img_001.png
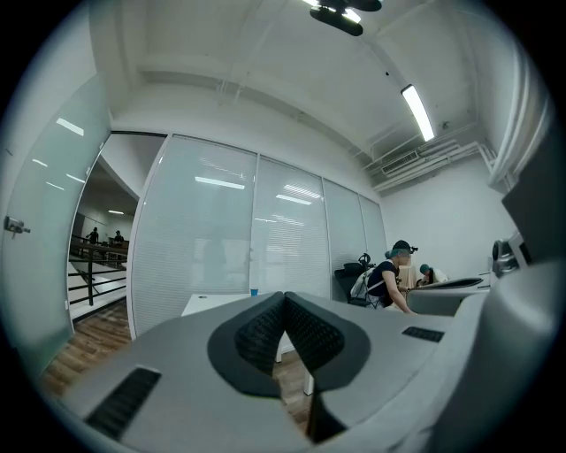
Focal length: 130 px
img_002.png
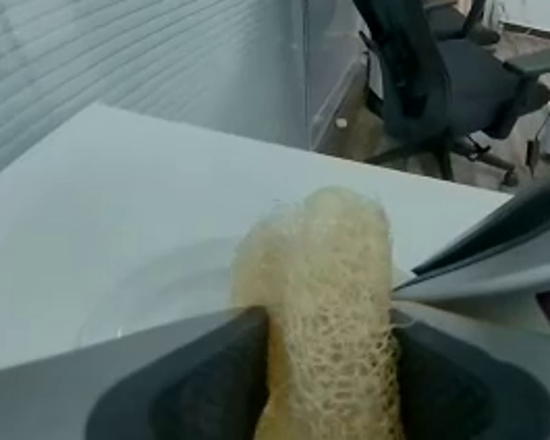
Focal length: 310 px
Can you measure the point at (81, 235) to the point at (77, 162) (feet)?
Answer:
About 0.3 ft
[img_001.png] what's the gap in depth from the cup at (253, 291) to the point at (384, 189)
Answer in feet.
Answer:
About 6.9 ft
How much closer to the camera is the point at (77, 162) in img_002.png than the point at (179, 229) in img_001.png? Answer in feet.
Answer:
2.5 ft
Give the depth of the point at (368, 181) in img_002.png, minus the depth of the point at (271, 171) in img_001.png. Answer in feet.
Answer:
-4.7 ft
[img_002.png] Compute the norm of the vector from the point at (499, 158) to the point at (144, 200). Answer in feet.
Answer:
About 4.4 ft
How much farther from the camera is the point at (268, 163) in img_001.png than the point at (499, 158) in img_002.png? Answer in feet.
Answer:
1.9 ft
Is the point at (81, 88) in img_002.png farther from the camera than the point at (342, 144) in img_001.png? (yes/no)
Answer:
No
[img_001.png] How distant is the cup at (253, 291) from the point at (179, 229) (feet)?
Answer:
About 2.7 ft
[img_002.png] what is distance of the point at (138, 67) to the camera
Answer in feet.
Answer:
About 1.4 ft
